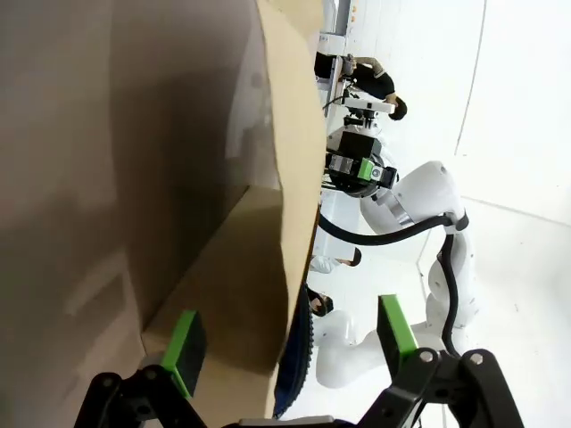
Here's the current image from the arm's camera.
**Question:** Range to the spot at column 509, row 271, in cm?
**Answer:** 426.9

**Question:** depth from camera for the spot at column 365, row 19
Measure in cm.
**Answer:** 319.5

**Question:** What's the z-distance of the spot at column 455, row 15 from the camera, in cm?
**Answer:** 288.6

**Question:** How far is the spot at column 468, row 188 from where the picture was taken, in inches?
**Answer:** 153.4

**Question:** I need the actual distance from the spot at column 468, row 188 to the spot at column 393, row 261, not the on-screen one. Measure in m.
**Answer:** 1.553

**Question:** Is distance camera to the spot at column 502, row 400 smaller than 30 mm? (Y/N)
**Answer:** N

